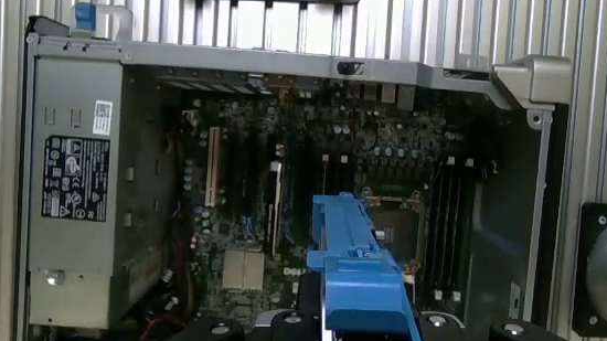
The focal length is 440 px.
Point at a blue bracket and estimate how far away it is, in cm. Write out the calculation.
Position in the image: (365, 300)
Edge pixels: (325, 307), (405, 293)
Size in the image = √((405 - 325)² + (307 - 293)²) = 81 px
Actual size ≈ 2.1 cm
Depth = focal length × actual size / size in the image = 440 × 2.1 / 81 = 11.4 cm
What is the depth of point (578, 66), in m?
0.501
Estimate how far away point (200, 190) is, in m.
0.483
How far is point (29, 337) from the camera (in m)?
0.355
